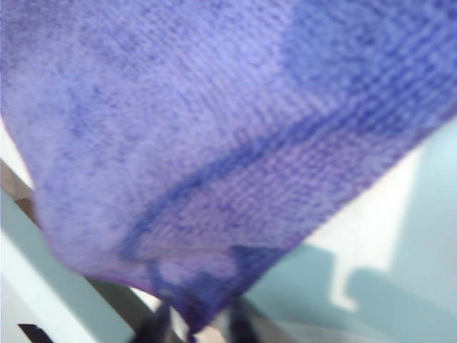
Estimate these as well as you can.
Prompt: Before approaching the cloth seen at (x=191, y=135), how far must I move horizontally and vertically to be lined up?
A. left 0.002m, then down 0.045m
B. left 0.002m, then up 0.045m
Response: B

Prompt: How far forward of the tool tip is the cloth, along the tool axis?
A. 0.016m
B. 0.031m
Response: A

